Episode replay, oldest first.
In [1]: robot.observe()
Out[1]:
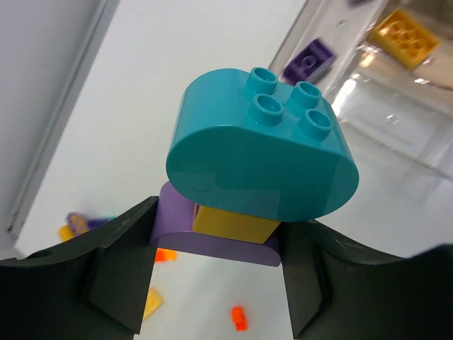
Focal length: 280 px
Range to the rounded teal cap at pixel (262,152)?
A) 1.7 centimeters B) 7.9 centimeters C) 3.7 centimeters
B
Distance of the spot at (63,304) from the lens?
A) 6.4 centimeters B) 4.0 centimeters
A
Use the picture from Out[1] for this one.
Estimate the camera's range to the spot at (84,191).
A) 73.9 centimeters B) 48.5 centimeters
B
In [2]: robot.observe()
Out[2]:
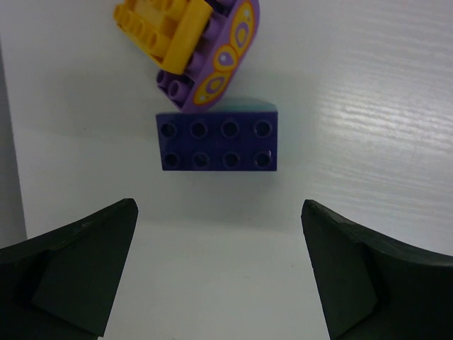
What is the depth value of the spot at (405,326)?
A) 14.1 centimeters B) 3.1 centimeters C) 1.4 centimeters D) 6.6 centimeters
D
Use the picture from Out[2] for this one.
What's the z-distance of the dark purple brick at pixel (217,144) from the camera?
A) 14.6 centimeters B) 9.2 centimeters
A
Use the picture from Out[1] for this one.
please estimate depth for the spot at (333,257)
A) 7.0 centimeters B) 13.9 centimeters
A
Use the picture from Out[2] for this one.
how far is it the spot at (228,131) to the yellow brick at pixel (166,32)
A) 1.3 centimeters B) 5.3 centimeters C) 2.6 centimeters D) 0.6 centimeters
B
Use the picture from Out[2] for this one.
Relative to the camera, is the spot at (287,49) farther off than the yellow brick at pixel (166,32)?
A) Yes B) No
A
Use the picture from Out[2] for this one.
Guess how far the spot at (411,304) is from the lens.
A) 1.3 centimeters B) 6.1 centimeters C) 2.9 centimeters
B
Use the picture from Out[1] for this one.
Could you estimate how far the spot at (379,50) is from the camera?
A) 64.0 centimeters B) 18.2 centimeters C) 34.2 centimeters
C
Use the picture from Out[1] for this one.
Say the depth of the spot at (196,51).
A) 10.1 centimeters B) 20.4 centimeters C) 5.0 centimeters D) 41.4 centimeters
D
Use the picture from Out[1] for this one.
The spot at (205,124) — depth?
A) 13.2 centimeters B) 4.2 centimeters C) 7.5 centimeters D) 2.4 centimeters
C
